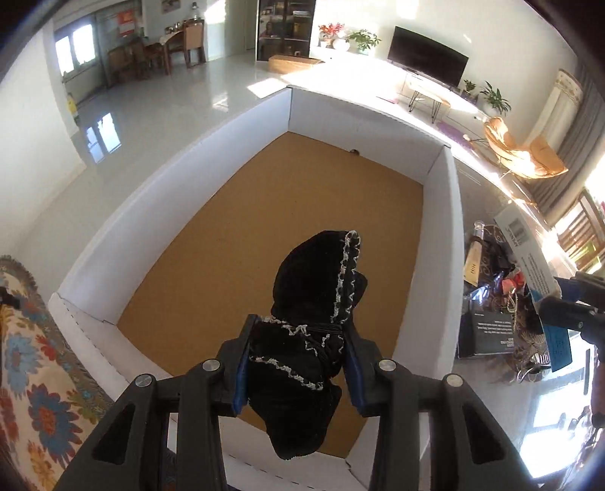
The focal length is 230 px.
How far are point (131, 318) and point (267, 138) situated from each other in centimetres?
33.6

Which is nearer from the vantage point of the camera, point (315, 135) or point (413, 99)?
point (315, 135)

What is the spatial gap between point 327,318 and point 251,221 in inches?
8.37

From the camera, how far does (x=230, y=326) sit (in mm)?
218

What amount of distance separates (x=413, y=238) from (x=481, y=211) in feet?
0.845

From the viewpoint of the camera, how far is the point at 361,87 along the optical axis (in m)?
2.108

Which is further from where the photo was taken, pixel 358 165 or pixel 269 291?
pixel 358 165

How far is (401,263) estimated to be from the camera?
0.274m

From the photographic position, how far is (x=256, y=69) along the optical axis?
7.410ft

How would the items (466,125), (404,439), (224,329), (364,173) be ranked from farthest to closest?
(466,125)
(364,173)
(224,329)
(404,439)

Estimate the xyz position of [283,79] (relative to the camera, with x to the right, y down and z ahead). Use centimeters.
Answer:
(-14.7, -209.7, 203.4)

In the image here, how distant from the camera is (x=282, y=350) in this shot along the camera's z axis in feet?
0.277

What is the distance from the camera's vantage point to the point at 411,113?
1.894 m

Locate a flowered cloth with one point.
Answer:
[34, 359]

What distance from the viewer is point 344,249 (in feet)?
0.351

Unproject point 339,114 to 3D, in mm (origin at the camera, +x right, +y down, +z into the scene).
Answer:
(73, -254, 330)

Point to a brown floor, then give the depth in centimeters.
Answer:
(265, 212), 29.3 centimeters

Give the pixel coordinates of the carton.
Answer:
[529, 257]

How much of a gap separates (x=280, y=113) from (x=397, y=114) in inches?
85.56

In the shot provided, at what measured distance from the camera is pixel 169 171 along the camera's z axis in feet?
0.699
